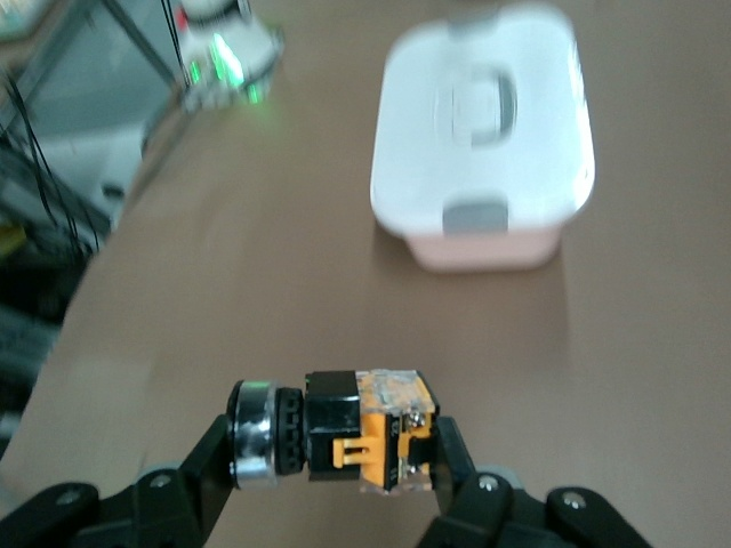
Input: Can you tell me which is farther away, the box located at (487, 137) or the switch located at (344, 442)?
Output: box
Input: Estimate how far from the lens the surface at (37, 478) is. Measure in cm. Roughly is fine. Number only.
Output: 64
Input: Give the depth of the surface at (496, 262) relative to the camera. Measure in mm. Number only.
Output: 572
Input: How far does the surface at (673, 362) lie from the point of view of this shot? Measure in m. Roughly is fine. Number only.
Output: 0.48
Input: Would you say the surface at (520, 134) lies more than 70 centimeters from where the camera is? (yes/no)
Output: no
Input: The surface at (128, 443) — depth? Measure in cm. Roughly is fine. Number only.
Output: 62
